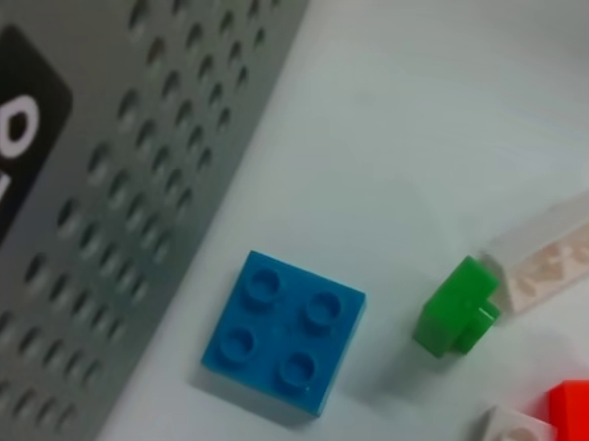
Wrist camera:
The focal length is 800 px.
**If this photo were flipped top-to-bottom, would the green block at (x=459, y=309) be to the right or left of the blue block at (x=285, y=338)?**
right

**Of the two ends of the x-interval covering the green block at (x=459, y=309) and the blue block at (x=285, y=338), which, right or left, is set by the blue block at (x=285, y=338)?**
left

